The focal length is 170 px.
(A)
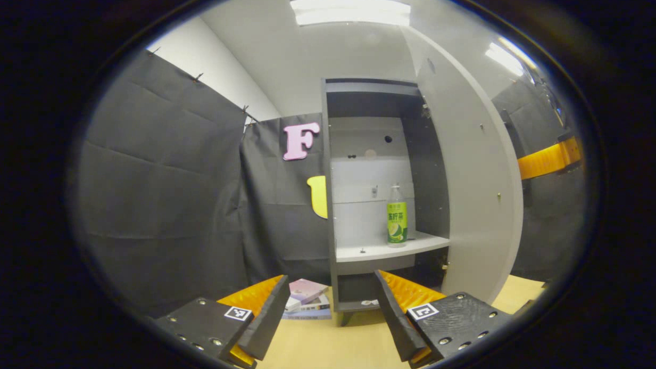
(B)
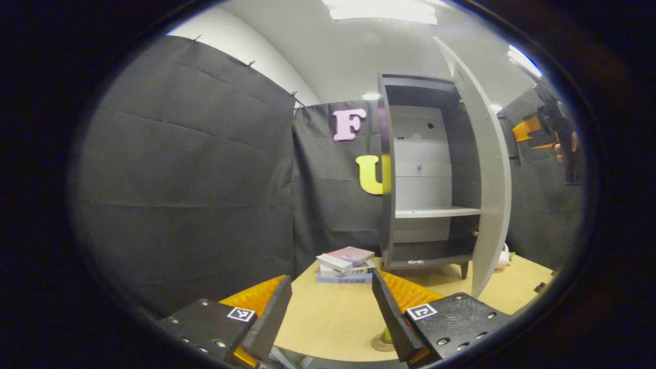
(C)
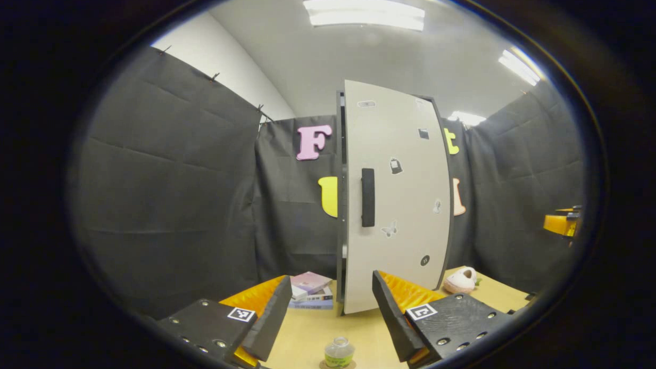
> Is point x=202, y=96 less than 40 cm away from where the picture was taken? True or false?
False.
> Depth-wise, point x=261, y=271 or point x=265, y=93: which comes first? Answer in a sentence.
Between point x=261, y=271 and point x=265, y=93, the one that comes first in depth is point x=261, y=271.
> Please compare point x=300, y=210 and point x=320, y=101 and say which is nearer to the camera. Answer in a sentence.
Looking at point x=300, y=210 and point x=320, y=101, the camera sits closer to point x=300, y=210.
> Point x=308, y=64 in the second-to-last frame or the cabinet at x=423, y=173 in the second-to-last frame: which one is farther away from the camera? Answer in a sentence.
Depth comparison of point x=308, y=64 in the second-to-last frame and the cabinet at x=423, y=173 in the second-to-last frame: the farther is point x=308, y=64 in the second-to-last frame.
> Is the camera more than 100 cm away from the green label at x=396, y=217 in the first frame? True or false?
False.
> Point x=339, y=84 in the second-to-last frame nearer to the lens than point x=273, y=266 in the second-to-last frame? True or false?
False.
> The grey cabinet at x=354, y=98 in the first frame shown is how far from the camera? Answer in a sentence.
Along the camera's viewing axis, the grey cabinet at x=354, y=98 in the first frame shown is 58.4 cm out.
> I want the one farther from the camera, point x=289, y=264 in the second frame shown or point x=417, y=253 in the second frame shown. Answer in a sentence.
Depth comparison of point x=289, y=264 in the second frame shown and point x=417, y=253 in the second frame shown: the farther is point x=289, y=264 in the second frame shown.
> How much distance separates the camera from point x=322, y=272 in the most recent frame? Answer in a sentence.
The camera sees point x=322, y=272 in the most recent frame at a depth of 104.4 cm.
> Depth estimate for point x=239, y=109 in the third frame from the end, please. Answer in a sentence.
The image puts point x=239, y=109 in the third frame from the end at a depth of 122.1 cm.
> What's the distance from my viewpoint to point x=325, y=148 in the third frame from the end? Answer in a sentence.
The distance from the camera to point x=325, y=148 in the third frame from the end comes out to 45.0 cm.
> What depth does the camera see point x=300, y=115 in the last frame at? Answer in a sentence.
The camera sees point x=300, y=115 in the last frame at a depth of 354.9 cm.
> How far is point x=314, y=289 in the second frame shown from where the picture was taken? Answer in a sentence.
The camera sees point x=314, y=289 in the second frame shown at a depth of 56.4 cm.
